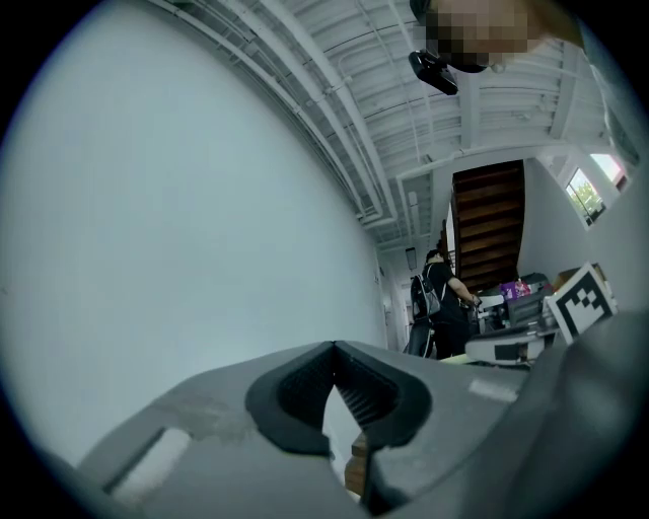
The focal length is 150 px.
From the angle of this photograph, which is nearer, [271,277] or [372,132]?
[271,277]

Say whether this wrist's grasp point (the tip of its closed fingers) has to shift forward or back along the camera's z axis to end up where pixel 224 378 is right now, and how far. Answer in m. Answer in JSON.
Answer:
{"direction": "back", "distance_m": 0.059}

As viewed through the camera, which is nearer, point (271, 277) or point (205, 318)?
point (205, 318)

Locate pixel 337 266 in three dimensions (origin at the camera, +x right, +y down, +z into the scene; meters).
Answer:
(0.073, 0.034, 1.149)

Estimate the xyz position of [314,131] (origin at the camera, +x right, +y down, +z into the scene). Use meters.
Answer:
(-0.102, -1.055, 1.013)

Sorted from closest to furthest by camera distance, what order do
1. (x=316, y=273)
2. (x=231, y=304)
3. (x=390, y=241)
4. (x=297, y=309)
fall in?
(x=231, y=304), (x=297, y=309), (x=316, y=273), (x=390, y=241)

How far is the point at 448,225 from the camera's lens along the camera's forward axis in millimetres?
2268

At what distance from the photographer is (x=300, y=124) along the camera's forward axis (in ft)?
3.65

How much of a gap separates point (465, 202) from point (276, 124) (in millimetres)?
2380

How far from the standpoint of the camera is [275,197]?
28.12 inches

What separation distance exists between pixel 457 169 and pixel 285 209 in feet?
6.64

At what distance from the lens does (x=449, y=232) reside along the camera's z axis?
2.37 meters

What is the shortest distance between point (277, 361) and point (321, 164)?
1709 mm

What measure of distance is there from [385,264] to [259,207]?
3106mm

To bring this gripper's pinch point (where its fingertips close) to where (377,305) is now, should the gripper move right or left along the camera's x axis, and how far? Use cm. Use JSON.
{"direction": "right", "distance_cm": 65.9}

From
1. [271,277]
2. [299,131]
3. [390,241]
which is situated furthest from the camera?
[390,241]

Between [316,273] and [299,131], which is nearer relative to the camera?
[316,273]

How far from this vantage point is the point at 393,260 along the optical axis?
142.72 inches

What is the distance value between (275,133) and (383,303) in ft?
8.10

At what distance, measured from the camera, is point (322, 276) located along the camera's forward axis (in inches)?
36.93

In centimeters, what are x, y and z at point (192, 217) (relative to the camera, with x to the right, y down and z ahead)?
(-39.9, -13.1, 35.6)

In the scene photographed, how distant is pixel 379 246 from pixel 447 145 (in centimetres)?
208.7

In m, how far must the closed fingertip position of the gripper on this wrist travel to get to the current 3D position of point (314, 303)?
0.71

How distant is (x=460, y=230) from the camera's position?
6.066ft

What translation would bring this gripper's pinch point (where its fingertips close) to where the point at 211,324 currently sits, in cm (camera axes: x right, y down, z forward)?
(-32.3, 11.9, 23.0)

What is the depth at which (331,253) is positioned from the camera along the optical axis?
1.11 meters

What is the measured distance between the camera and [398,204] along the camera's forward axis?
6.884 ft
